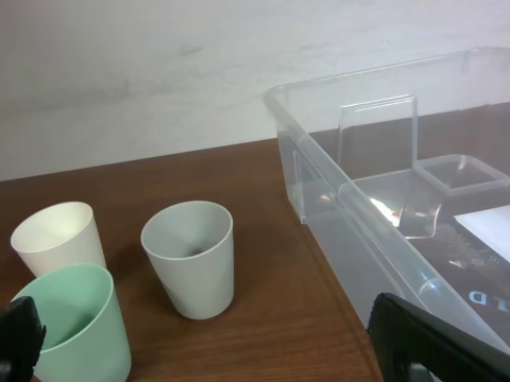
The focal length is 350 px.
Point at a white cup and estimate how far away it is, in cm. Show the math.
Location: (188, 244)
Edges: (185, 203), (190, 318)
Size in the image = √((190 - 185)² + (318 - 203)²) = 115 px
Real size ≈ 10.0 cm
Distance from the camera = focal length × real size / size in the image = 350 × 10.0 / 115 = 30.4 cm
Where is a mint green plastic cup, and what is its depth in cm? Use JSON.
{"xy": [86, 350], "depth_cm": 21.4}
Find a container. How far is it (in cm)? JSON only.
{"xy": [412, 137], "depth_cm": 42.9}
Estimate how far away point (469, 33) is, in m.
0.533
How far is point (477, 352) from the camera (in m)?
0.062
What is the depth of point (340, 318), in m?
0.283
